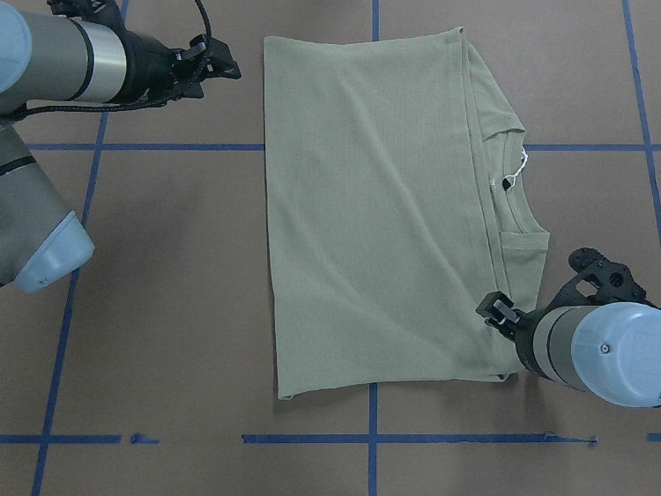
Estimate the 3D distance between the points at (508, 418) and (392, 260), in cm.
24.9
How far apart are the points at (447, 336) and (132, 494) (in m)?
0.422
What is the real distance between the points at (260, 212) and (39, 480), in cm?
41.9
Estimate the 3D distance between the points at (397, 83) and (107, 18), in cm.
42.8
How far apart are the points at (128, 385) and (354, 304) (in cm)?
30.1
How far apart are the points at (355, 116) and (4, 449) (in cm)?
61.4
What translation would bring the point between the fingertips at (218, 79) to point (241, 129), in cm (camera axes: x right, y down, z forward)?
-0.2, 4.2, 13.4
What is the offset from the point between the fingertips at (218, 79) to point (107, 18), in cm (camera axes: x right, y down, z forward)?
-7.1, -2.9, -14.7
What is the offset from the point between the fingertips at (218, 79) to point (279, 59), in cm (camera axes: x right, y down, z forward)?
4.8, -6.8, 16.0
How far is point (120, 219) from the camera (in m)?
0.857
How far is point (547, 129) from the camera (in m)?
0.907
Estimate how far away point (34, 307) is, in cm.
81.3
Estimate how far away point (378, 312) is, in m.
0.792
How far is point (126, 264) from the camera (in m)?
0.828
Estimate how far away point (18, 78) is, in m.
0.496
